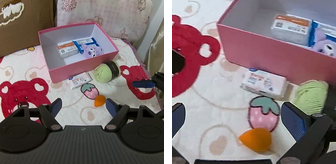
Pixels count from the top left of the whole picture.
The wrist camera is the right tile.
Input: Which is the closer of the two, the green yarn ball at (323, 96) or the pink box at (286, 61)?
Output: The green yarn ball.
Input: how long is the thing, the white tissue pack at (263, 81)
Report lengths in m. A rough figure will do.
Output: 0.08 metres.
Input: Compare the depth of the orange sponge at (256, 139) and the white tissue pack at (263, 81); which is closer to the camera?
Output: The orange sponge.
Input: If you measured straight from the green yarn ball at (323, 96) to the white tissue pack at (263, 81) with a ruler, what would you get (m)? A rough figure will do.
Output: 0.12 metres.
